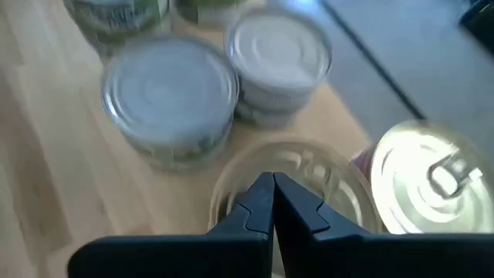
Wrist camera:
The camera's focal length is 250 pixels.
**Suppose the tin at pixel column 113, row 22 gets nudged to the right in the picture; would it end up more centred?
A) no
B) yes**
B) yes

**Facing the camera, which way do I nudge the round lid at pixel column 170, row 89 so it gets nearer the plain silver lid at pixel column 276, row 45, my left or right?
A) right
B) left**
B) left

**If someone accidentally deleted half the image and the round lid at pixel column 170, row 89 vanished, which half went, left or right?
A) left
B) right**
A) left

